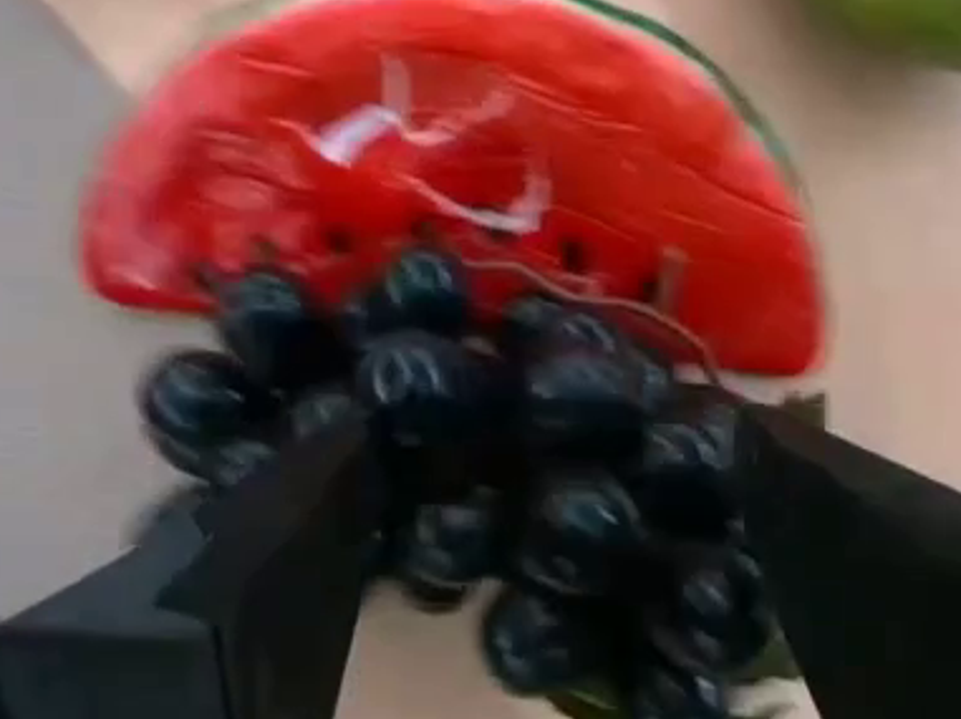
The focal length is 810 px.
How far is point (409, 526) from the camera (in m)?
0.121
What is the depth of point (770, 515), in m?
0.092
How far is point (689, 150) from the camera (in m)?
0.150
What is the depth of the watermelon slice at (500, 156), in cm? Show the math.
Actual span ≈ 12.7 cm
Opposite edges: (135, 117), (797, 188)
Apparent span = √((797 - 135)² + (188 - 117)²) = 666 px
Depth = focal length · actual span / apparent span = 810 · 12.7 / 666 = 15.4 cm
